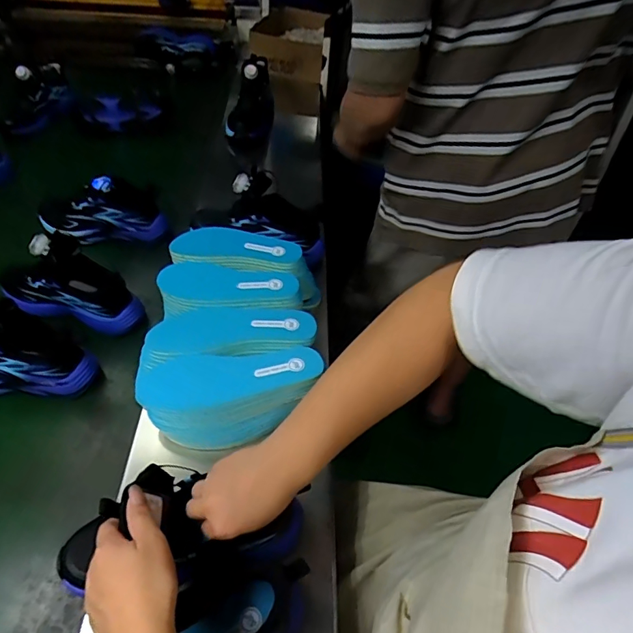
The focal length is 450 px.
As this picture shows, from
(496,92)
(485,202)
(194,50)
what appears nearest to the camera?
(496,92)

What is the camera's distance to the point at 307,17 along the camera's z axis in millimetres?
1299

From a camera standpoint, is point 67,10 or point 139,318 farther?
point 67,10

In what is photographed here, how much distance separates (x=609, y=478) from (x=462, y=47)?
0.639m

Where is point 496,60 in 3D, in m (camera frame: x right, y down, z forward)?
(0.250, -0.356, 0.654)

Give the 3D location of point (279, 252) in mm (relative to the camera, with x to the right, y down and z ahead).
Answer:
(-54, -92, 659)

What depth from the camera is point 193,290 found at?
23.86 inches

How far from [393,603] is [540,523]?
206 mm

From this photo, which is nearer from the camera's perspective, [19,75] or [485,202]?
[485,202]

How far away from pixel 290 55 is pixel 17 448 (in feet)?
3.548

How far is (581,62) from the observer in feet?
2.102

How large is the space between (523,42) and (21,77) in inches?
38.62

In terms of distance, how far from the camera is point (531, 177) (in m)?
0.755

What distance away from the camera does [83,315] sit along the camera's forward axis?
642mm

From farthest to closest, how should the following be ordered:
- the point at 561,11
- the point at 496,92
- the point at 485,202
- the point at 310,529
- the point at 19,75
the point at 19,75 → the point at 485,202 → the point at 496,92 → the point at 561,11 → the point at 310,529

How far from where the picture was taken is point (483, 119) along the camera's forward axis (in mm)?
719

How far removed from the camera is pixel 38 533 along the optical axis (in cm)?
47.8

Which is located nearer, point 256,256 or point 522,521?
point 522,521

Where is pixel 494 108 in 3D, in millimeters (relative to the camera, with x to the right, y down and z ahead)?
(268, -313, 704)

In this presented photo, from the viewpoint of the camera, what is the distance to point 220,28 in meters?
1.286

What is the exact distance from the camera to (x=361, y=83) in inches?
25.45

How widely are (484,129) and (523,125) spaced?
0.059 m

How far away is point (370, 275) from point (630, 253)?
854 millimetres
